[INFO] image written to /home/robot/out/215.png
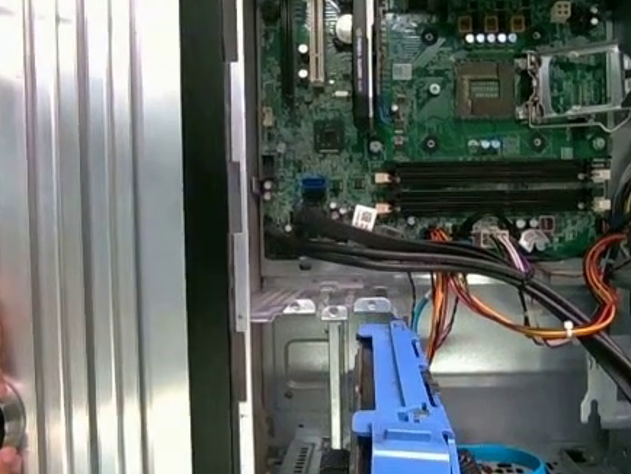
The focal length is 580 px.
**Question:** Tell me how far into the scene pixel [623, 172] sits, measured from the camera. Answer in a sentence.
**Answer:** In camera coordinates, pixel [623, 172] has a depth of 393 mm.

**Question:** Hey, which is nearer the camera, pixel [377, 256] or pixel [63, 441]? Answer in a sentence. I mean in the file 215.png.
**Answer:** Looking at pixel [377, 256] and pixel [63, 441], what sits nearer the lens is pixel [377, 256].

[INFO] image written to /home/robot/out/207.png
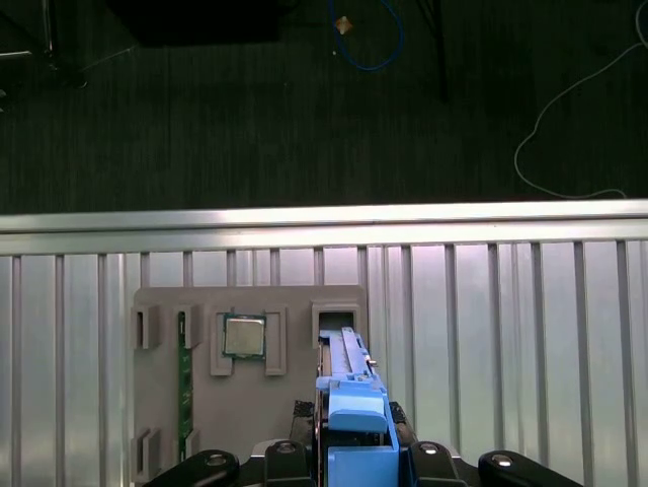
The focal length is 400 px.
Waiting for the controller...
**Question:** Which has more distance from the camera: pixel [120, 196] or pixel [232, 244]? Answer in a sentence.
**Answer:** Of the two, pixel [232, 244] and pixel [120, 196], the farther is pixel [120, 196].

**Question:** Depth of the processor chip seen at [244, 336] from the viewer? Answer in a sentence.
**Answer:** The distance from the camera to the processor chip seen at [244, 336] is 340 mm.

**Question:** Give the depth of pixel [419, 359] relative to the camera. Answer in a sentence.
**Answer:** The range from the camera to pixel [419, 359] is 359 mm.

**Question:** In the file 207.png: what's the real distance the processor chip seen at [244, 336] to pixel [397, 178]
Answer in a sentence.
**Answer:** The processor chip seen at [244, 336] and pixel [397, 178] are 943 mm apart.

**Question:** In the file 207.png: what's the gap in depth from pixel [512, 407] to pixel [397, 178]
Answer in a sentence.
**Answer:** The depth gap between pixel [512, 407] and the farther pixel [397, 178] is 836 mm.

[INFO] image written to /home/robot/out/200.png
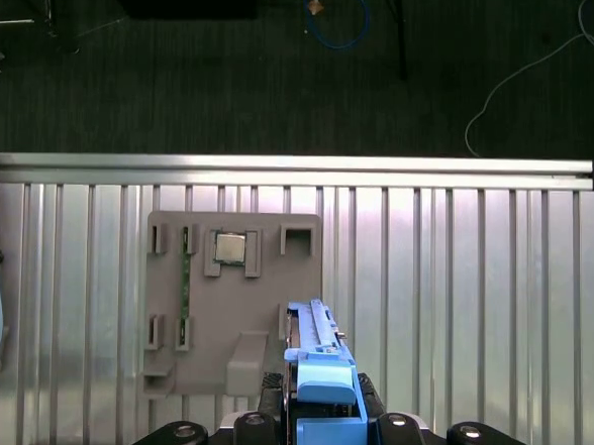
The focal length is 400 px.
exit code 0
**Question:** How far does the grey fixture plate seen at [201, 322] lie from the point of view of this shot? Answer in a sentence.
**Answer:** The camera's distance to the grey fixture plate seen at [201, 322] comes out to 469 mm.

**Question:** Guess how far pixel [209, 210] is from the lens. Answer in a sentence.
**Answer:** From the lens, pixel [209, 210] is about 480 mm away.

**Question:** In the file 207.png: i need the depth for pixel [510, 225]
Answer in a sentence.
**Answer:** Pixel [510, 225] sits 364 mm from the camera.

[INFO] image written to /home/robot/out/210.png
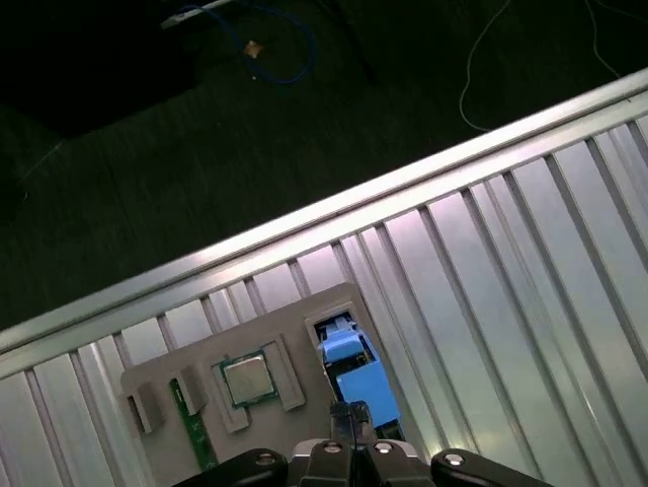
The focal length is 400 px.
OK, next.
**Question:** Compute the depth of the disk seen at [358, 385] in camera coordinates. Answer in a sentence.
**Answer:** Along the camera's viewing axis, the disk seen at [358, 385] is 177 mm out.

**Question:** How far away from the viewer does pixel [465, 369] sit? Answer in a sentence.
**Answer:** From the lens, pixel [465, 369] is about 327 mm away.

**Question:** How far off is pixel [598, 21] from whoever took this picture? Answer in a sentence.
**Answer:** The estimated depth of pixel [598, 21] from the camera is 1229 mm.

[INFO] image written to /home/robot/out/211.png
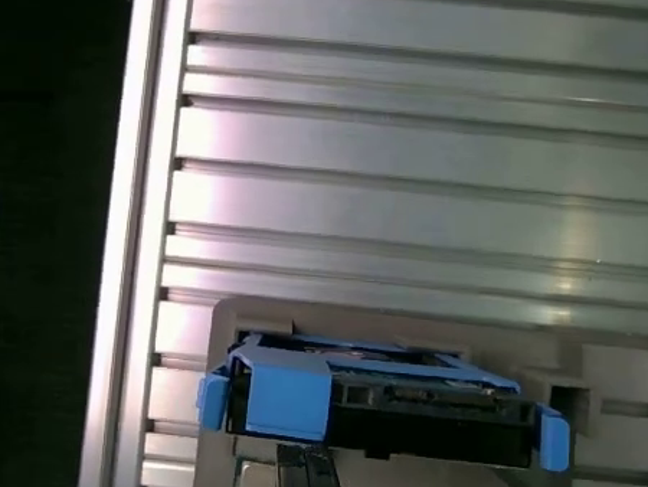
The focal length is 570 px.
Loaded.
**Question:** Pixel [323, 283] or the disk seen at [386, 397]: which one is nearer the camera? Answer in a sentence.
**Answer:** Between the disk seen at [386, 397] and pixel [323, 283], the nearer to the camera turns out to be the disk seen at [386, 397].

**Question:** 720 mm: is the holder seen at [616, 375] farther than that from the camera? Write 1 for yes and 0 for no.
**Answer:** 0

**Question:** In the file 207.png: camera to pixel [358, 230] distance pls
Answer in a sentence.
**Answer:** Relative to the camera, pixel [358, 230] sits at a depth of 365 mm.

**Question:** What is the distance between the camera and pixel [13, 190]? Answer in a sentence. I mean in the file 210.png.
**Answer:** Pixel [13, 190] appears at a camera distance of 1143 mm.

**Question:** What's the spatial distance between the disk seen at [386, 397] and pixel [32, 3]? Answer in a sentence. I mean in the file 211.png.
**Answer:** The vector from the disk seen at [386, 397] to pixel [32, 3] has a length of 1278 mm.

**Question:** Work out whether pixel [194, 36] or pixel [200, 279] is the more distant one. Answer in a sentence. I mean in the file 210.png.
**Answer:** Measured from the camera, the farther of pixel [194, 36] and pixel [200, 279] is pixel [194, 36].

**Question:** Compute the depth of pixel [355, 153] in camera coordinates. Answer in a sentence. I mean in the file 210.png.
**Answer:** The distance between the lens and pixel [355, 153] is 1182 mm.

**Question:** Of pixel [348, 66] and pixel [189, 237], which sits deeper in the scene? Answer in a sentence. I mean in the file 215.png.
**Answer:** Between pixel [348, 66] and pixel [189, 237], the more distant from the lens is pixel [348, 66].

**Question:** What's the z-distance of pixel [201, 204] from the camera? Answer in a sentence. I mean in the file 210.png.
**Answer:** Looking through the camera, pixel [201, 204] is about 1164 mm away.

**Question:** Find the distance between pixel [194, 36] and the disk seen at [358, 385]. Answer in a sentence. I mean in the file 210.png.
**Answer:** Taking depth into account, pixel [194, 36] and the disk seen at [358, 385] are 1321 mm apart.

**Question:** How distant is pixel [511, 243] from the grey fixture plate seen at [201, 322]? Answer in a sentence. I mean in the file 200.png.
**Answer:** Between the grey fixture plate seen at [201, 322] and pixel [511, 243], the distance is 389 mm.

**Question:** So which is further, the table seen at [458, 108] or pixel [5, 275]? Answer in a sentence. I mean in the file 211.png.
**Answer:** For the table seen at [458, 108] versus pixel [5, 275], the deeper object is pixel [5, 275].

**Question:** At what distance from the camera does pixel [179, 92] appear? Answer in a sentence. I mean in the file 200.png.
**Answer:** Relative to the camera, pixel [179, 92] sits at a depth of 1299 mm.

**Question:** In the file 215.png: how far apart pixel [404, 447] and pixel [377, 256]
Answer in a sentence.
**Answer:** The actual distance between pixel [404, 447] and pixel [377, 256] is close to 213 mm.

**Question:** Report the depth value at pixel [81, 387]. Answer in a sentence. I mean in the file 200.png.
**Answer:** The camera is separated from pixel [81, 387] by 473 mm.

